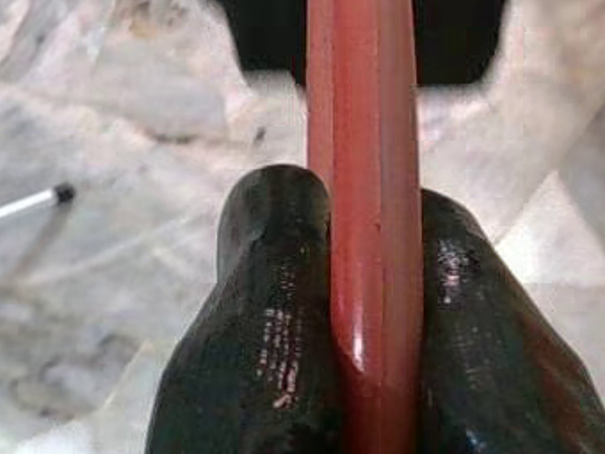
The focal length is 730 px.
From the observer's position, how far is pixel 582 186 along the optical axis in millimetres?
887

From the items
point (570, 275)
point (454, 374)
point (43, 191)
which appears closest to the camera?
point (454, 374)

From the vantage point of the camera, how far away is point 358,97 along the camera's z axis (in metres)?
0.072

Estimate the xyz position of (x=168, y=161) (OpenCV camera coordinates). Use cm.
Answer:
(-19.0, -9.3, 101.6)

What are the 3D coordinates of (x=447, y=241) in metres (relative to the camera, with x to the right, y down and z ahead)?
(0.015, 0.001, 0.074)

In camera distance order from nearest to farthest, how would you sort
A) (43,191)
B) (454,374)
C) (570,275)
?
(454,374) → (570,275) → (43,191)

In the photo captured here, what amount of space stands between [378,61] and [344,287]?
24 mm

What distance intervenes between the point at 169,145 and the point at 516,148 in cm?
47.6

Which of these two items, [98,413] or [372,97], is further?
[98,413]

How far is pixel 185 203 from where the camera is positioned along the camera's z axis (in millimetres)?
976

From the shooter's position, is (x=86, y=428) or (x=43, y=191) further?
(x=43, y=191)

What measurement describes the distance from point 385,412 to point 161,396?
0.019 m

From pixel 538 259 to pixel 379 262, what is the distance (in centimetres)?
82.6

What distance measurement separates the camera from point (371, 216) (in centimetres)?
6.7

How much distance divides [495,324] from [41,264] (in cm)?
97.9

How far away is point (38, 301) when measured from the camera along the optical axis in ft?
3.105

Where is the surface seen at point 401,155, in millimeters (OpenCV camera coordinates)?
(10, -7, 70)

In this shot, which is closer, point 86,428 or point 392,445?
point 392,445

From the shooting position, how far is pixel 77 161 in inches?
41.08

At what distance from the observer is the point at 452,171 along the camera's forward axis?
0.924 meters

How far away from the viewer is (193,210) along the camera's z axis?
3.176 feet

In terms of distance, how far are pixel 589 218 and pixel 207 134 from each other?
1.705ft

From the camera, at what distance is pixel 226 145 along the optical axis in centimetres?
101.1
